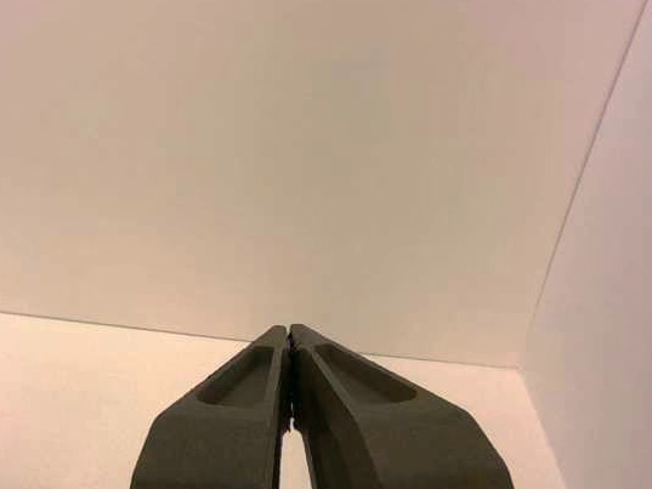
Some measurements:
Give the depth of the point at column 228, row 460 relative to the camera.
The point at column 228, row 460 sits about 7.0 centimeters away.
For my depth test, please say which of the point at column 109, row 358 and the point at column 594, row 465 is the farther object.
I think the point at column 109, row 358.
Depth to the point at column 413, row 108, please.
Roughly 53.9 centimeters from the viewpoint.
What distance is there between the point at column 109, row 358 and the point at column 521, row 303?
About 50.0 centimeters apart.
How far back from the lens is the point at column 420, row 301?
I'd estimate 63.6 centimeters.
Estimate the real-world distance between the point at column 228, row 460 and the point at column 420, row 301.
58.1 centimeters or so.
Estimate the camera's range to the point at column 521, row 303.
It's about 63.6 centimeters away.
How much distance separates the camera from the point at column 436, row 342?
Looks like 66.2 centimeters.
